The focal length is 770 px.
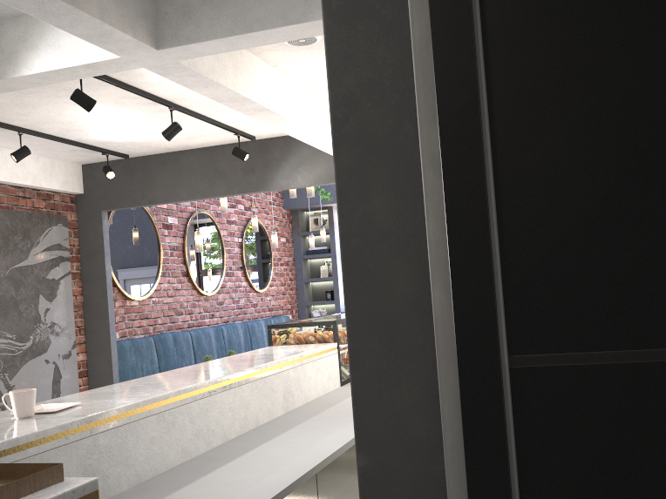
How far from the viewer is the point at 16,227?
709cm

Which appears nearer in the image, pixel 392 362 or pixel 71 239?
pixel 392 362

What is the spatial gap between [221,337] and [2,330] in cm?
405

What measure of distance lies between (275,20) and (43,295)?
15.8 ft

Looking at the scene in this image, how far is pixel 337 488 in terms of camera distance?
11.2 ft

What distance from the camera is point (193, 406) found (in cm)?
327

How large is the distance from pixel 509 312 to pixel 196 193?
684 centimetres

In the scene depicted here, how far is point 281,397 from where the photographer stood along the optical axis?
13.8 ft

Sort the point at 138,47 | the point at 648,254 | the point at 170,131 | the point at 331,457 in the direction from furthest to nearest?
the point at 170,131, the point at 138,47, the point at 331,457, the point at 648,254

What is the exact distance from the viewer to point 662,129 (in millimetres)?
932

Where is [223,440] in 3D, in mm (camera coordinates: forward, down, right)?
(3515, 874, -501)

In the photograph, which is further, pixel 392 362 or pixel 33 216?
pixel 33 216

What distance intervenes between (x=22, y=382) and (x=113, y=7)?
4.63 meters

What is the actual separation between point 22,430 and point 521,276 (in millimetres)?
1918

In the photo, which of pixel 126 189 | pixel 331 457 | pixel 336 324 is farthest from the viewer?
pixel 126 189

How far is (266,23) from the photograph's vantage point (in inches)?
138

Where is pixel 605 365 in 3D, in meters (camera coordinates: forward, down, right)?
(0.94, 0.14, 0.33)

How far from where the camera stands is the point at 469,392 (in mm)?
977

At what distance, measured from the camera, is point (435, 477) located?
1.02m

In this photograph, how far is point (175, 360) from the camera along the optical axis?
9261 mm

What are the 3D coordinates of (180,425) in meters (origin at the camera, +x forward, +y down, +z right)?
(3.16, 0.72, -0.63)

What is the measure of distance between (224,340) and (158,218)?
205cm
